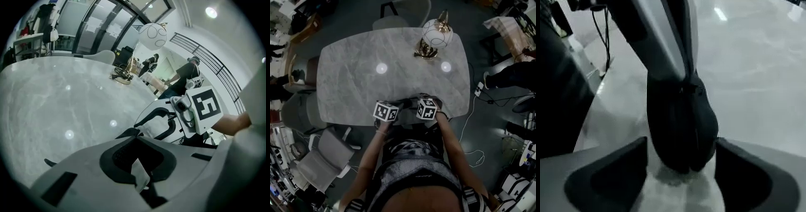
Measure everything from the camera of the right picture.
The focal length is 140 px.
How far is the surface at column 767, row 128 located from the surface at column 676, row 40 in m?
0.143 metres
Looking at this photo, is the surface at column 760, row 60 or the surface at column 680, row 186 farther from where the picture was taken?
the surface at column 760, row 60
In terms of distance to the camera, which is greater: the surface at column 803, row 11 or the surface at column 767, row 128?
the surface at column 803, row 11
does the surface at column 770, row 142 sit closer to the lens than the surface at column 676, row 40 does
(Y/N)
N
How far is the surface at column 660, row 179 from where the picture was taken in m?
0.139 metres
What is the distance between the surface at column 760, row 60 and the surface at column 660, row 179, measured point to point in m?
0.239 metres
